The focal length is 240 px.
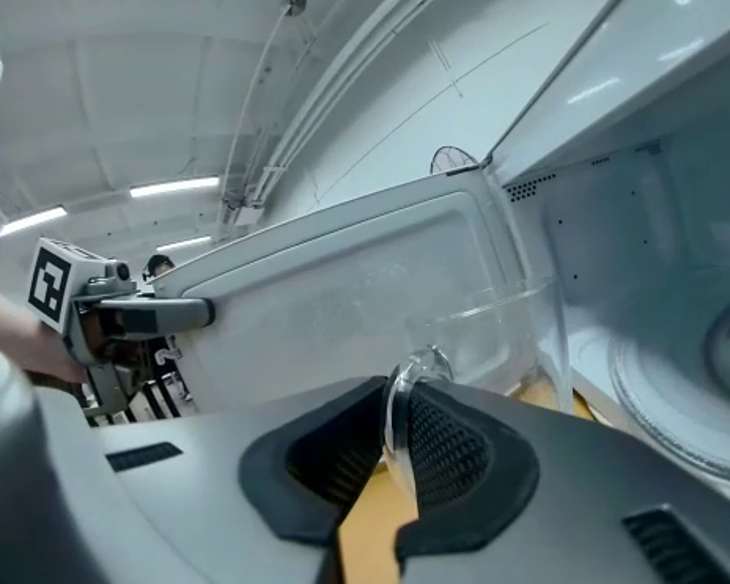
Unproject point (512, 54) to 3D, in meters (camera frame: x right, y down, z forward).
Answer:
(1.018, -1.678, 0.986)

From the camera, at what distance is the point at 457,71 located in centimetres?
134.7

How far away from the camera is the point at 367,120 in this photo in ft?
7.316

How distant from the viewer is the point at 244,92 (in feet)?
7.150

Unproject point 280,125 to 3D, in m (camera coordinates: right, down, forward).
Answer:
(-1.318, -2.399, 2.942)

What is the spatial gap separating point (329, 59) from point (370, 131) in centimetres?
107.2

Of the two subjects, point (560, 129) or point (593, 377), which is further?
point (593, 377)

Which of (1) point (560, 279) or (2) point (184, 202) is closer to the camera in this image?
(1) point (560, 279)

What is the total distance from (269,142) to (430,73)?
8.965ft

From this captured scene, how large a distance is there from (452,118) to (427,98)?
34.7cm

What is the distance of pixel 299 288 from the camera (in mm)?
204

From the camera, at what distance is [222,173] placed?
343.1 centimetres

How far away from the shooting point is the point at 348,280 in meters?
0.206

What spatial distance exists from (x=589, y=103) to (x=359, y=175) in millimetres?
2845

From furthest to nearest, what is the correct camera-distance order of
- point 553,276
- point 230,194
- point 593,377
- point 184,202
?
point 230,194 > point 184,202 > point 553,276 > point 593,377

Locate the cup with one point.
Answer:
(504, 323)

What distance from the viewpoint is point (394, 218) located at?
0.648 feet

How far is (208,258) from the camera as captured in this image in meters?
0.194
